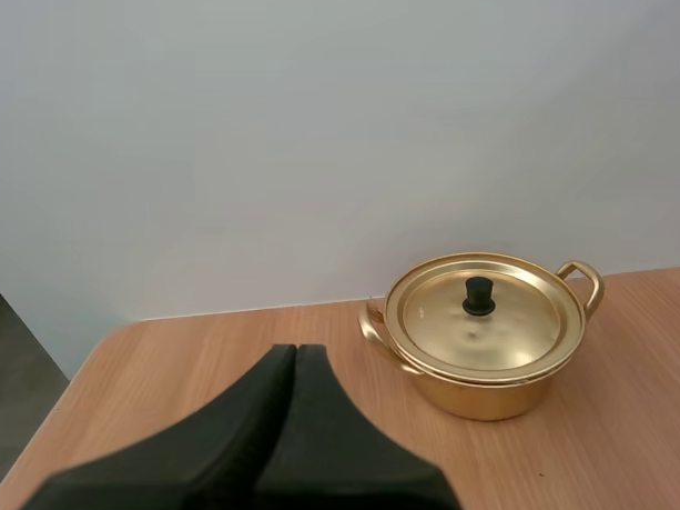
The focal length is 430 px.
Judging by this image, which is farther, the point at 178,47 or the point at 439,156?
the point at 439,156

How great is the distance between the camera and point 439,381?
34.0 cm

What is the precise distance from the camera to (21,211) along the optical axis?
46.5 centimetres

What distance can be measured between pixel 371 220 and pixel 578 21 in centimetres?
25.8

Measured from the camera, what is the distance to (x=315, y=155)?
16.87 inches

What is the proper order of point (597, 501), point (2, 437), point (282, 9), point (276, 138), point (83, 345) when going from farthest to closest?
point (2, 437) → point (83, 345) → point (276, 138) → point (282, 9) → point (597, 501)

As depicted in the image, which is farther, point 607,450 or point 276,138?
point 276,138

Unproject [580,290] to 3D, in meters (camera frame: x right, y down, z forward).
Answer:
(0.275, 0.041, 0.486)

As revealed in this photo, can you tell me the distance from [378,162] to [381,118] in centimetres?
4.5

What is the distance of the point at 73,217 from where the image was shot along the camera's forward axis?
1.542ft

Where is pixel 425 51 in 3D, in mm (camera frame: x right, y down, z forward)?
(75, -177, 373)

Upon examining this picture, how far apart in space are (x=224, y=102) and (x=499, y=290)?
1.008ft

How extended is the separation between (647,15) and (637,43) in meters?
0.022

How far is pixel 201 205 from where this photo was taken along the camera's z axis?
1.512 ft

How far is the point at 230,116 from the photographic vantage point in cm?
40.6

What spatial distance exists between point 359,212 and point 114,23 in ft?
0.914

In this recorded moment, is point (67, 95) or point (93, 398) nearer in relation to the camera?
point (67, 95)

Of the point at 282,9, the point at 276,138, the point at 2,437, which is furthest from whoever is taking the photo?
the point at 2,437

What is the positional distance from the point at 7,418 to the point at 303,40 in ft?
5.181

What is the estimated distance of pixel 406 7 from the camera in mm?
354

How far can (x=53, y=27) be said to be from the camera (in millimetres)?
363

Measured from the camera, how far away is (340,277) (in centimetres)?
51.4

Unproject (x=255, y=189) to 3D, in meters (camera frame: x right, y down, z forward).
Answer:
(-0.087, -0.068, 0.450)
